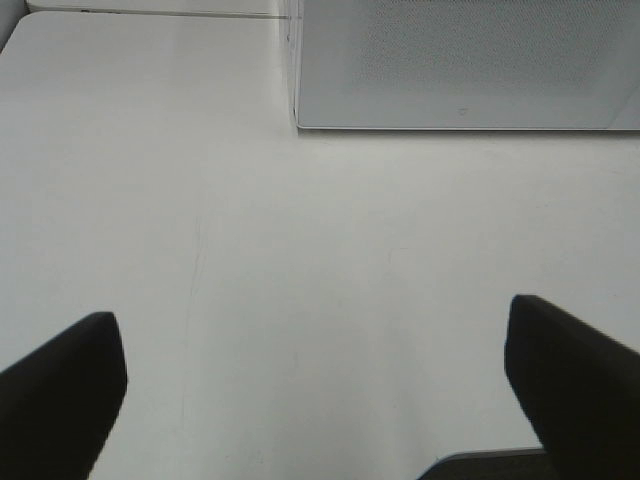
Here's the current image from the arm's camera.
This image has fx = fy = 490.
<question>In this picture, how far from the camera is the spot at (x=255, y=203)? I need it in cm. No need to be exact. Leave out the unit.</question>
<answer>48</answer>
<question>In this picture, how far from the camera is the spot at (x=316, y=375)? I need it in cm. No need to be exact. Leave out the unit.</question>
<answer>37</answer>
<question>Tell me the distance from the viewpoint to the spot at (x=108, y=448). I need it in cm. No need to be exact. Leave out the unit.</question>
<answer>33</answer>
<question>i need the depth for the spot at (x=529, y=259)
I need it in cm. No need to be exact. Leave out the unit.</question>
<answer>46</answer>
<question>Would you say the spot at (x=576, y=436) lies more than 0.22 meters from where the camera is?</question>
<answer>No</answer>
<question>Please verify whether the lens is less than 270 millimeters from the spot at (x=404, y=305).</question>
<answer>No</answer>
